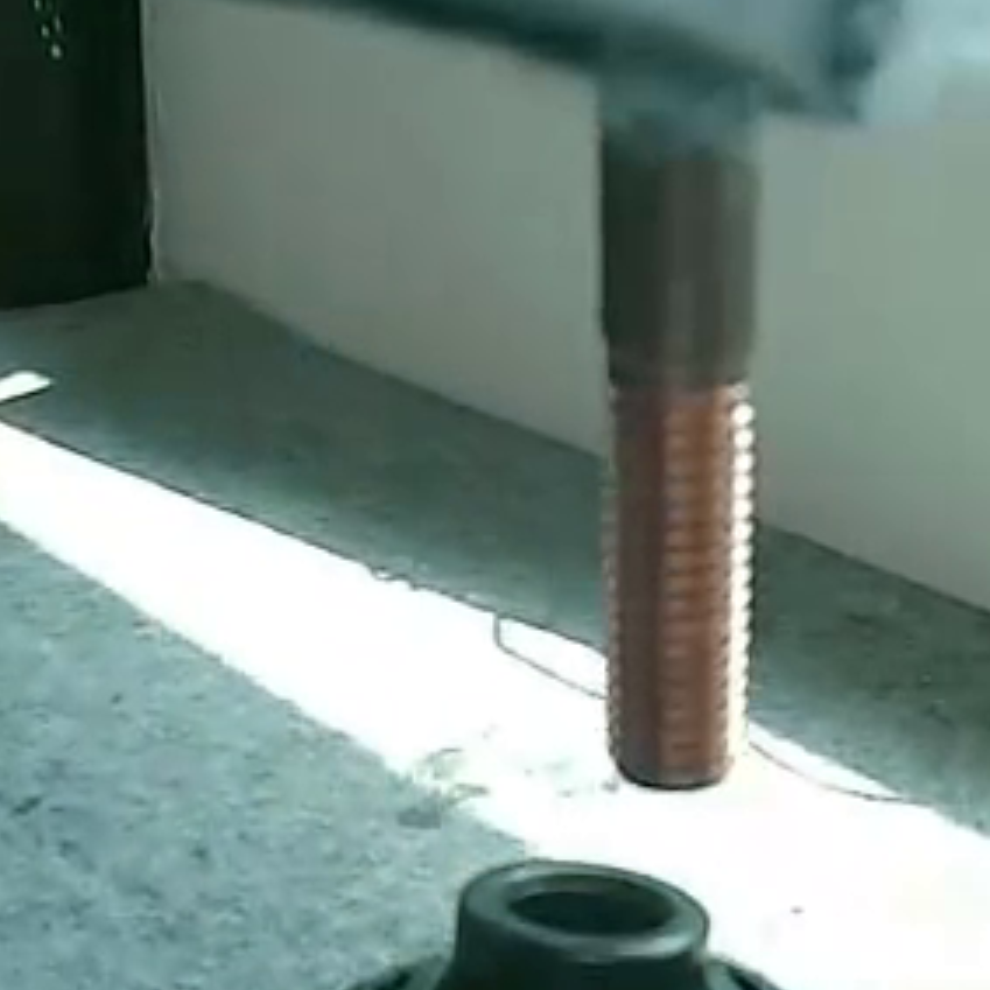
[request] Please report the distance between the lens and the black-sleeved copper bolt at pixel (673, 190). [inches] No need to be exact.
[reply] 4 inches.
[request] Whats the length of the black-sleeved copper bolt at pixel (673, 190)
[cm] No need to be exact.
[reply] 4 centimeters.
